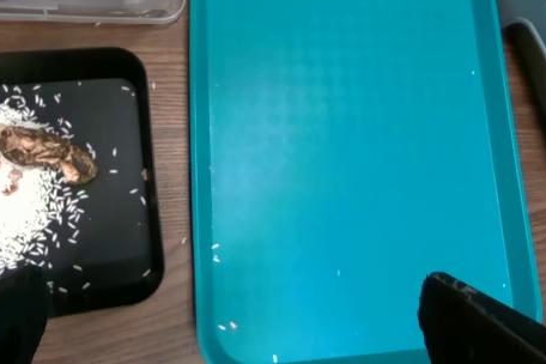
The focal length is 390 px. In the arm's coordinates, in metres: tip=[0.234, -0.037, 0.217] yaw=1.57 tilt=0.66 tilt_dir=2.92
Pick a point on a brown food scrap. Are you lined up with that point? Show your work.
Brown food scrap: pixel (31, 147)
Going straight down, the gripper lands at: (187, 242)
Gap right in the picture ≈ -0.116 m
Gap up in the picture ≈ 0.068 m
Picture right, in the arm's axes = (cos(yaw), sin(yaw)) = (cos(1.57), sin(1.57)) = (0.001, 1.000)
Picture up, in the arm's axes = (-sin(yaw), cos(yaw)) = (-1.000, 0.001)
Move = gap right × picture right + gap up × picture up = -0.116 × (0.001, 1.000) + 0.068 × (-1.000, 0.001) = (-0.068, -0.116) m
Goal = tip + move = (0.234, -0.037) + (-0.068, -0.116) = (0.166, -0.153) m
Distance to move = √((-0.068)² + (-0.116)²) = 0.134 m
Lined up (within 0.02 m)? 0.134 ≥ 0.02, so no
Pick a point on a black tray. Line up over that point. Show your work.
Black tray: pixel (97, 77)
Going straight down, the gripper lands at: (187, 242)
Gap right in the picture ≈ -0.078 m
Gap up in the picture ≈ 0.132 m
Picture right, in the arm's axes = (cos(yaw), sin(yaw)) = (cos(1.57), sin(1.57)) = (0.001, 1.000)
Picture up, in the arm's axes = (-sin(yaw), cos(yaw)) = (-1.000, 0.001)
Move = gap right × picture right + gap up × picture up = -0.078 × (0.001, 1.000) + 0.132 × (-1.000, 0.001) = (-0.132, -0.078) m
Goal = tip + move = (0.234, -0.037) + (-0.132, -0.078) = (0.102, -0.115) m
Distance to move = √((-0.132)² + (-0.078)²) = 0.153 m
Already lined up (within 0.02 m)? 0.153 ≥ 0.02, so no
